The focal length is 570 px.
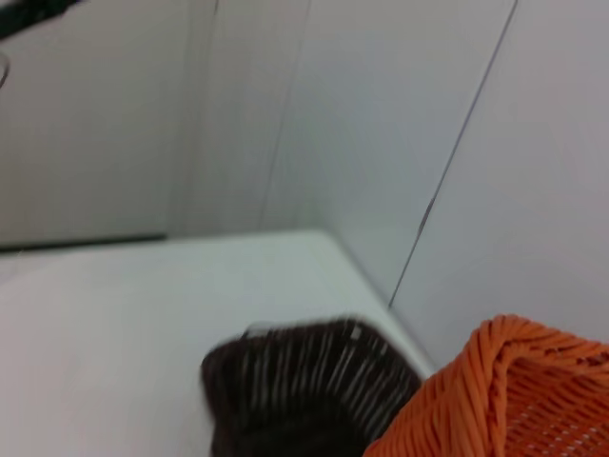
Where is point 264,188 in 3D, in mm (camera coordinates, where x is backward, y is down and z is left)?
(-1108, -79, 90)

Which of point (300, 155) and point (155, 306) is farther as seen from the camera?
point (300, 155)

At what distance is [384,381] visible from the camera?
66.0 centimetres

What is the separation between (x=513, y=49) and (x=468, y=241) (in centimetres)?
21.4

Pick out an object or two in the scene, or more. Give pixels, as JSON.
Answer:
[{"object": "orange basket", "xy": [513, 400]}, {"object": "brown basket", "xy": [304, 386]}, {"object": "table", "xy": [114, 324]}]

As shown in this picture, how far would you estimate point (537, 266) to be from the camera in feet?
1.95

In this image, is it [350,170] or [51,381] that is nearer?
[51,381]

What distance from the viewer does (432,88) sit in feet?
2.29

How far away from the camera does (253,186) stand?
114.5cm

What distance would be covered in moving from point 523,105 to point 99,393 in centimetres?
51.4

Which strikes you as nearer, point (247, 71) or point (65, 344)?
point (65, 344)

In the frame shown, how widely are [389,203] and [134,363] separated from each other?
38.7 cm

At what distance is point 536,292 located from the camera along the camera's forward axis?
1.965 ft

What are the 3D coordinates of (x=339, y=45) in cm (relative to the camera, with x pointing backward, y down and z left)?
(-85.6, -27.3, -4.2)

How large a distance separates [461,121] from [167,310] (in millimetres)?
416

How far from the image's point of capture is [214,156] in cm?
128.2

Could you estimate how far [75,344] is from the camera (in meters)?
0.62

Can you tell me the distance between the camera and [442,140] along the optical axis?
69.3 centimetres
